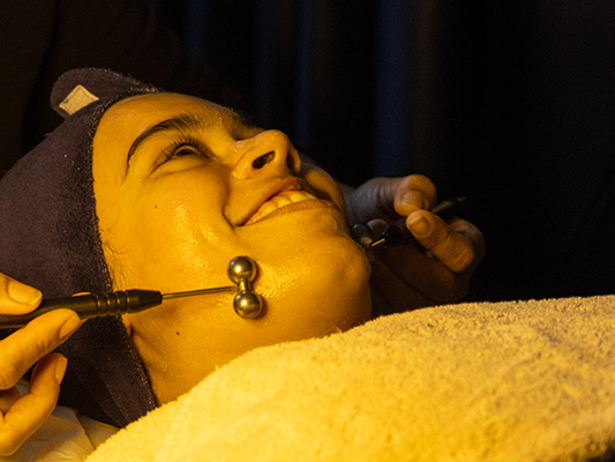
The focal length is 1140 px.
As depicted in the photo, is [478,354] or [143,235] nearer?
[478,354]

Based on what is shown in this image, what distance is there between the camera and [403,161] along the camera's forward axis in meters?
1.58

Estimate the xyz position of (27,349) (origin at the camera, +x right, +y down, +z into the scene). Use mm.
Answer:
(-190, 82, 771)

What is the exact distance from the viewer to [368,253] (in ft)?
3.51

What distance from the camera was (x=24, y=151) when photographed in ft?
4.35

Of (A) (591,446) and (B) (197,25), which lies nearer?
(A) (591,446)

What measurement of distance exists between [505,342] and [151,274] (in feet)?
0.90

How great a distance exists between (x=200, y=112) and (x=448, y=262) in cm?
30

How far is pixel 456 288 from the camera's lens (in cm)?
122

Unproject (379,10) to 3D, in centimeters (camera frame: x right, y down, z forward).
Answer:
(9, -30, 164)

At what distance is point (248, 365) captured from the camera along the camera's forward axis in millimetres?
791

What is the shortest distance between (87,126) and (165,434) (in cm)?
36

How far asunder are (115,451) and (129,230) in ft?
0.73

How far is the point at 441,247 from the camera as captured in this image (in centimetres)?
116

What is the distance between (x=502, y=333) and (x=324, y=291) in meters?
0.13

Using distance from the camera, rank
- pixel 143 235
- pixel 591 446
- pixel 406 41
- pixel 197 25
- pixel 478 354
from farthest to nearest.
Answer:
1. pixel 197 25
2. pixel 406 41
3. pixel 143 235
4. pixel 478 354
5. pixel 591 446

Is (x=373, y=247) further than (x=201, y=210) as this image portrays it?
Yes

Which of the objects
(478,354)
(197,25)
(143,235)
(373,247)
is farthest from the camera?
(197,25)

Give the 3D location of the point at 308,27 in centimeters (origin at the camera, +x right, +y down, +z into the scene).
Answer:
(0, -28, 165)

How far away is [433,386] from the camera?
0.72 meters

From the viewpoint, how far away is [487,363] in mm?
771

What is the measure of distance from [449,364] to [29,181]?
0.45m

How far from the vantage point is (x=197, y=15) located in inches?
70.3
